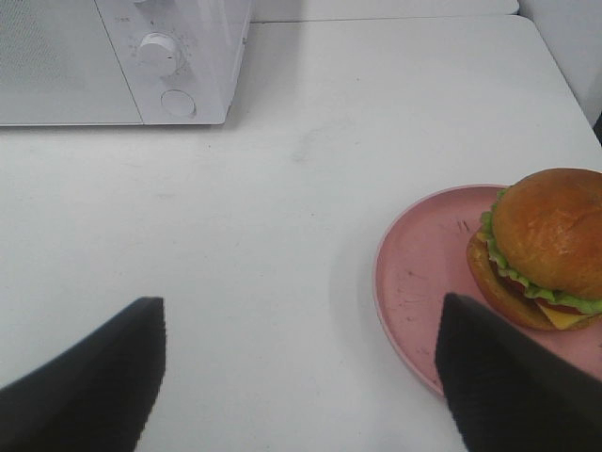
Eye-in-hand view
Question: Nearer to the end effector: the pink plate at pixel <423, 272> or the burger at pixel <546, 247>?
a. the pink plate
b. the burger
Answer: b

